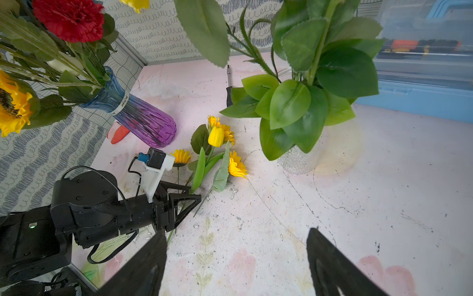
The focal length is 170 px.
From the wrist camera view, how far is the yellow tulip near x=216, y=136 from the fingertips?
about 0.293 m
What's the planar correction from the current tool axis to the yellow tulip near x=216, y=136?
left 0.044 m; down 0.064 m
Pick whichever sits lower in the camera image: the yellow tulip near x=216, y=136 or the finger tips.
the finger tips
